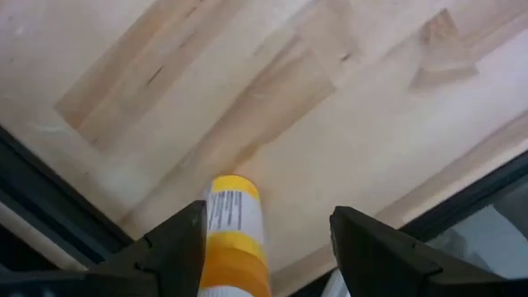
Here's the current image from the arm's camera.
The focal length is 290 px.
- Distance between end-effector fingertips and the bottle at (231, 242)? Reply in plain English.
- The bottle at (231, 242) lies roughly 0.020 m from the fingertips.
